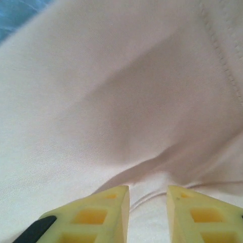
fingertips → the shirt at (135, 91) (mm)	49
